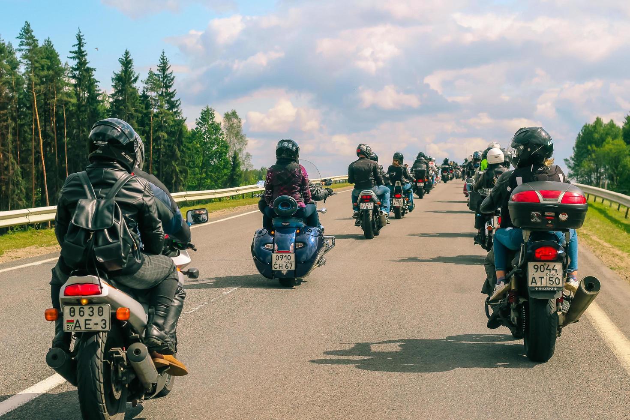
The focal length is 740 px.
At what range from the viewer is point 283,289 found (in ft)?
32.2

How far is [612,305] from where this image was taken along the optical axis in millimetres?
8656

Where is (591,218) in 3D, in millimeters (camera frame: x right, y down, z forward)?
(8025, 255, 21453)

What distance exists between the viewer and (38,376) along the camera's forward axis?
18.3 ft

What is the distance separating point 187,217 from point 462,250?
31.5 ft

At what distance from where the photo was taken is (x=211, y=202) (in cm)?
2967

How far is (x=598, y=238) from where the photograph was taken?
16.6 meters

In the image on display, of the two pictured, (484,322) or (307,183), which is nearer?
(484,322)

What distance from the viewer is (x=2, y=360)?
610 centimetres

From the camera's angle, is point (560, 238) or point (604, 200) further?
point (604, 200)

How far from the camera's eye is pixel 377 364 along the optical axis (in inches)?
235

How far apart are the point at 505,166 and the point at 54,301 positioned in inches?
358

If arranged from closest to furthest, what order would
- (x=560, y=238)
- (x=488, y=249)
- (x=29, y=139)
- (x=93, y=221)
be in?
(x=93, y=221)
(x=560, y=238)
(x=488, y=249)
(x=29, y=139)

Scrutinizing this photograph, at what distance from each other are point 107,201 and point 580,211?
3679 millimetres

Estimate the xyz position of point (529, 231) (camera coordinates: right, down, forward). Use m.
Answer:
(1.76, 0.17, 6.07)

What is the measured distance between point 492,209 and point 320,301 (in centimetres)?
278

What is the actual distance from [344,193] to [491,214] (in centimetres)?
2381

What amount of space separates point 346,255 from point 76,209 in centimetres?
952

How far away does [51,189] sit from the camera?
68750 millimetres

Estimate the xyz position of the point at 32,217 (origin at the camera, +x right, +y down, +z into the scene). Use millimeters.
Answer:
(-6255, 166, 16391)

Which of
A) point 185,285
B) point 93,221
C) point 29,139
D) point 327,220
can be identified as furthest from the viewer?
point 29,139

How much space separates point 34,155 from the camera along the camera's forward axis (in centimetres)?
6406

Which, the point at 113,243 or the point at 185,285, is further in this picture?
the point at 185,285
